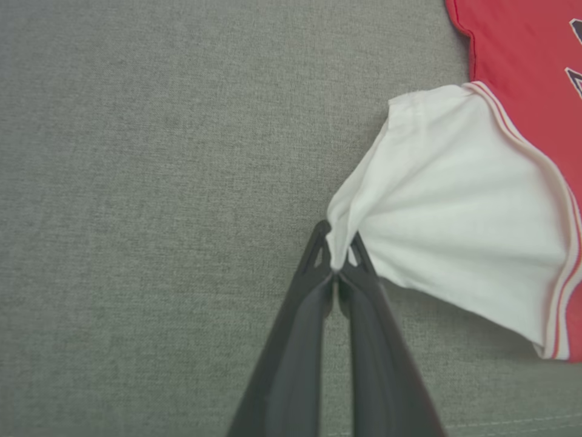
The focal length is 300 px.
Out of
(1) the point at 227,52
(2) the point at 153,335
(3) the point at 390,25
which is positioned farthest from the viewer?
(3) the point at 390,25

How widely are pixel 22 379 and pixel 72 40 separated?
17.0cm

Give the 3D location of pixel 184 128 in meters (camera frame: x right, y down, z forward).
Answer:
(-0.053, -0.045, 0.152)

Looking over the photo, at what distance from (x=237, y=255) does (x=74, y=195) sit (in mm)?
76

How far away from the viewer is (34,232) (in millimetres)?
132

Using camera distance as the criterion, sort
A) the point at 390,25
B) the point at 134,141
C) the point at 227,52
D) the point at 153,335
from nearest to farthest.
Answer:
the point at 153,335 < the point at 134,141 < the point at 227,52 < the point at 390,25

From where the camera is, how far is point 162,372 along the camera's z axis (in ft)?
0.398

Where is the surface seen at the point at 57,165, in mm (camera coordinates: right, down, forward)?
(-106, -24, 141)

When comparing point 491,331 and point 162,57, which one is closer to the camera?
point 491,331

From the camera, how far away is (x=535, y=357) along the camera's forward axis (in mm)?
133

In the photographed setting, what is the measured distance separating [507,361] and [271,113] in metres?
0.172

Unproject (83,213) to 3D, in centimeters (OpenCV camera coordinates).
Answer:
(-8.9, -0.2, 13.6)

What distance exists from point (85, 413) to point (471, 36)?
0.962 feet

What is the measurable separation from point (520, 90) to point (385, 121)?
0.344 feet

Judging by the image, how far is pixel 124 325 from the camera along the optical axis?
12.5 cm

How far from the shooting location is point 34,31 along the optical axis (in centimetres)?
17.0

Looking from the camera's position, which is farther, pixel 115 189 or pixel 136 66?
pixel 136 66

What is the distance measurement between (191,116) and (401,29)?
153mm

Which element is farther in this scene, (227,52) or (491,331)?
(227,52)

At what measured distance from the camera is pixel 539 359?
0.436 ft

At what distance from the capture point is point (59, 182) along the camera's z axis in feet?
0.456

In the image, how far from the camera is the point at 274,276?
134 millimetres

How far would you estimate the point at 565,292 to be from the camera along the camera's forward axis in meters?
0.133
